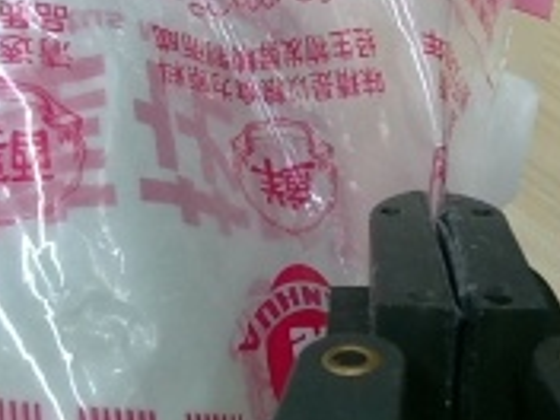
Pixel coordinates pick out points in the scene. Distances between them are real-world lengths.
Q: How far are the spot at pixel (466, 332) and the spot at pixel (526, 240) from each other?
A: Best guess: 18.1 centimetres.
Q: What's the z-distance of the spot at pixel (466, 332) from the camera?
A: That's 8.1 centimetres.
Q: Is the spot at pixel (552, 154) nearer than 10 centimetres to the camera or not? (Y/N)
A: N
